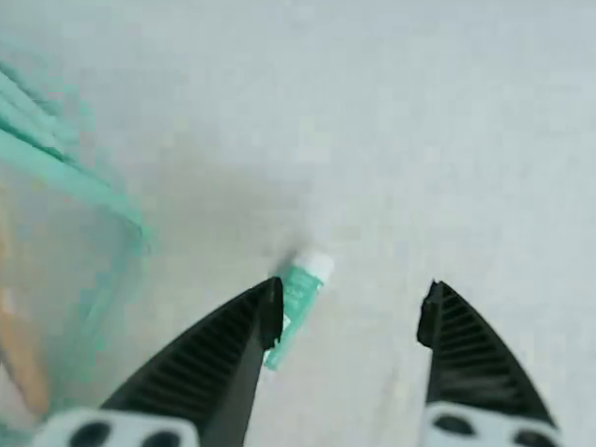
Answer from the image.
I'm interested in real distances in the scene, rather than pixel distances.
range the spot at (x=407, y=214) to the spot at (x=499, y=280):
5.6 centimetres
the spot at (x=499, y=280) distance to camera:
21.9 centimetres
range to the spot at (x=99, y=151):
25.0 centimetres
the spot at (x=407, y=214) z distance from camera:
22.9 centimetres
